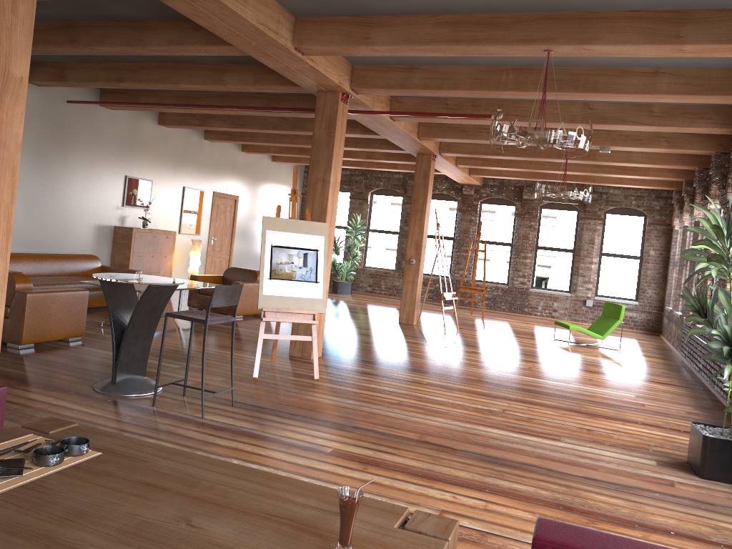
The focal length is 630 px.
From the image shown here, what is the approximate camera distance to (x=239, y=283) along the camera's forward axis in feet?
32.2

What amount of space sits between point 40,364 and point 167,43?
3269 mm

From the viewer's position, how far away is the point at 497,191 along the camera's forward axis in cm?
1570

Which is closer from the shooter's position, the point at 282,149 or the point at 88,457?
the point at 88,457

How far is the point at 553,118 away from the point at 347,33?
6.59 ft

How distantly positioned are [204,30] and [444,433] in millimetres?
4321

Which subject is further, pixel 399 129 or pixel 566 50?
pixel 399 129

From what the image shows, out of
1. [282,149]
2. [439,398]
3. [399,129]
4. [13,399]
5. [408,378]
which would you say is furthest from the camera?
[282,149]

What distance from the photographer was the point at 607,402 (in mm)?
6715

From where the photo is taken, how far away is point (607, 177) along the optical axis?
516 inches

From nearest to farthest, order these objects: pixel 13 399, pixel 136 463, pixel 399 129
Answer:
pixel 136 463 → pixel 13 399 → pixel 399 129

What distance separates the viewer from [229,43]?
6.02 m

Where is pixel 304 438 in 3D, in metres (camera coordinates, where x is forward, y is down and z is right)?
(4.45, 1.36, -0.43)

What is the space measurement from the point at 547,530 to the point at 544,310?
13.9 metres

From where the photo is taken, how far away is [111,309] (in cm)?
513

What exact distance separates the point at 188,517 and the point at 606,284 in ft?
47.5

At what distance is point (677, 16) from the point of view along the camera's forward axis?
15.5 ft

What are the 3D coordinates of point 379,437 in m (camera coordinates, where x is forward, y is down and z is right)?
(4.64, 1.41, 0.10)

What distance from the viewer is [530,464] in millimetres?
4417

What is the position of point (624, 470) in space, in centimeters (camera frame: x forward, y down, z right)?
(450, 160, 184)

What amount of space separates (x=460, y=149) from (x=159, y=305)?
23.5 feet

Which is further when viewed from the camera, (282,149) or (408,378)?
(282,149)

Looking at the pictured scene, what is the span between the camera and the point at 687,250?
15.5 feet
